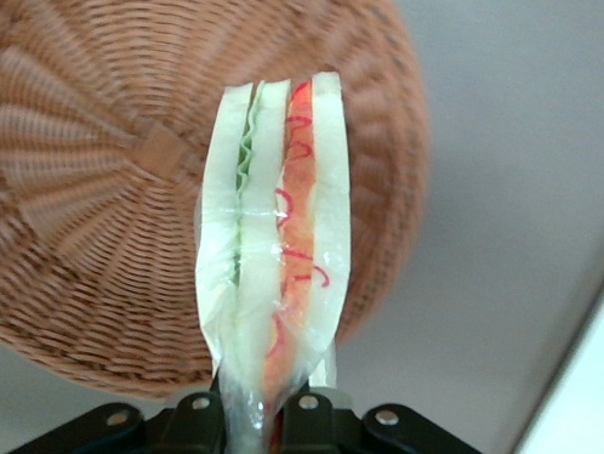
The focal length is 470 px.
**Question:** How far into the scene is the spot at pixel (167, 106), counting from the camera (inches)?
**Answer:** 11 in, roughly.

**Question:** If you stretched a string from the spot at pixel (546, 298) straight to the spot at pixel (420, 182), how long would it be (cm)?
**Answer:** Around 15 cm, point to point.

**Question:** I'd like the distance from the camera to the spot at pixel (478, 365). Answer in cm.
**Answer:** Approximately 34 cm.

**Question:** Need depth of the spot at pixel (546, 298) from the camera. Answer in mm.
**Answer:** 317 mm.

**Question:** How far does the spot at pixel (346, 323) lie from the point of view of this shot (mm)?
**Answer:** 263 mm or so.

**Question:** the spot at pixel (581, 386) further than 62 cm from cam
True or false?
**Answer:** false

